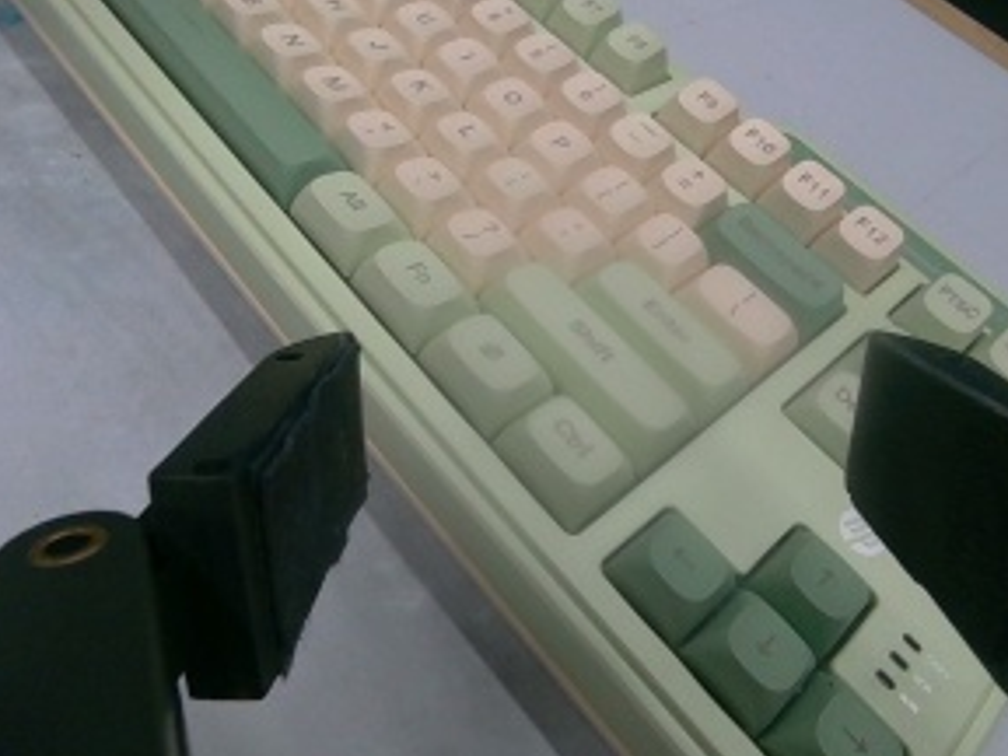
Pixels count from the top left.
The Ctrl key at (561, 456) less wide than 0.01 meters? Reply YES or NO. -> NO
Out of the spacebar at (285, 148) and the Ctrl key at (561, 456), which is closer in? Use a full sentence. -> Between the spacebar at (285, 148) and the Ctrl key at (561, 456), the lens is nearest to the Ctrl key.
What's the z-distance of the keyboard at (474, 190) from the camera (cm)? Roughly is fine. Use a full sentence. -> Along the camera's viewing axis, the keyboard at (474, 190) is 18 centimeters out.
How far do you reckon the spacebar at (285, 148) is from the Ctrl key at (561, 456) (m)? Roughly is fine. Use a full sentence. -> distance from the spacebar at (285, 148) to the Ctrl key at (561, 456) is roughly 0.09 meters
